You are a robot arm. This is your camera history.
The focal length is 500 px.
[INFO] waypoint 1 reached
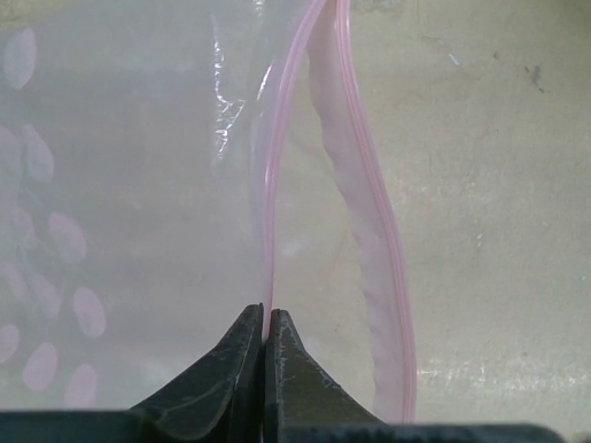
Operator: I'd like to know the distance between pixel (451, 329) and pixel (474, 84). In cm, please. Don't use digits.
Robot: sixteen centimetres
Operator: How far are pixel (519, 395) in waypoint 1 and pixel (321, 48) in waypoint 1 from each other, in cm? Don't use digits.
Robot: twenty-seven centimetres
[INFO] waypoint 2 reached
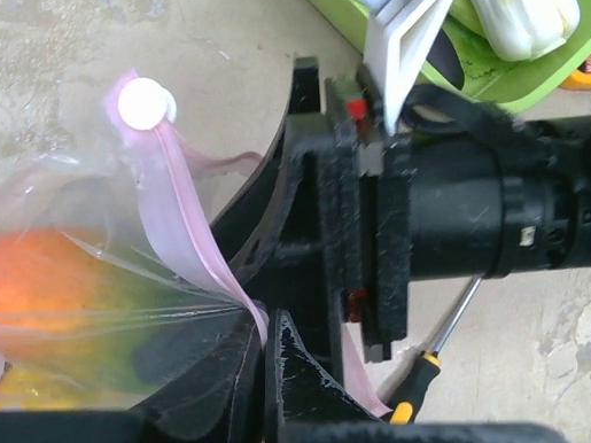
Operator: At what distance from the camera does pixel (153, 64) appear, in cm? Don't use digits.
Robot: thirty-five centimetres
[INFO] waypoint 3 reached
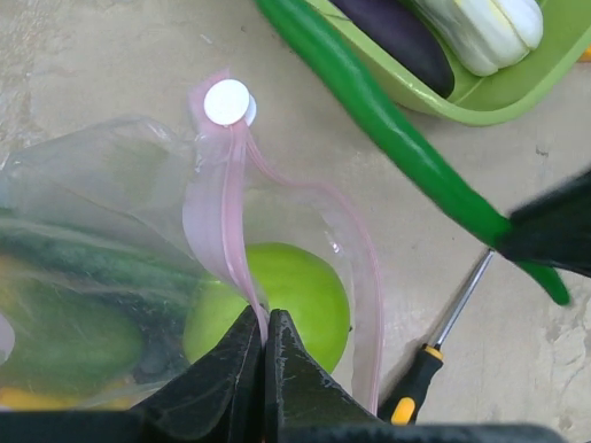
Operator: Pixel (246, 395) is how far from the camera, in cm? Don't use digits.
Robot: eight centimetres
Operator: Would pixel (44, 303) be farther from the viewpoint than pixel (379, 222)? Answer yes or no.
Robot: no
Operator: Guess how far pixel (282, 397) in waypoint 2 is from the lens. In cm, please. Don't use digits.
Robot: eight centimetres
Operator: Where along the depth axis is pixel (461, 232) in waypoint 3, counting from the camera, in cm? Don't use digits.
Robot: thirty-nine centimetres
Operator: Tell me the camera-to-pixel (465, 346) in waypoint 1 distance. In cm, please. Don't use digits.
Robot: thirty-three centimetres
